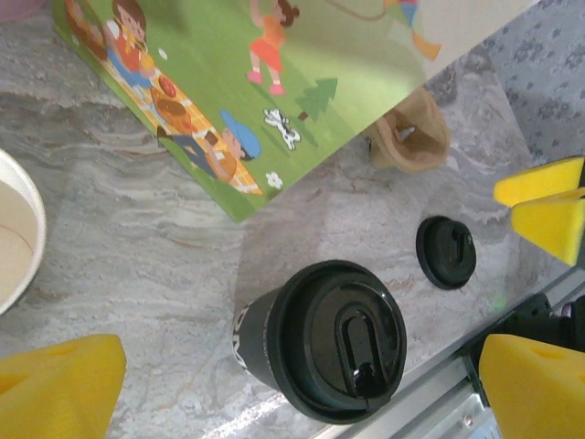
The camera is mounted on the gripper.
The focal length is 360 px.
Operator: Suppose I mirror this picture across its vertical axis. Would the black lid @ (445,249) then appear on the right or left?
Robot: Left
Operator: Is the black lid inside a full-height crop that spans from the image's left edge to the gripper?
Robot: No
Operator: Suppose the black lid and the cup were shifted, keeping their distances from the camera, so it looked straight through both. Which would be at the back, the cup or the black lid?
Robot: The black lid
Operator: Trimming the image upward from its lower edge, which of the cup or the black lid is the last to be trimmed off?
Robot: The black lid
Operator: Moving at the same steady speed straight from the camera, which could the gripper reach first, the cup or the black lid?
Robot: The cup
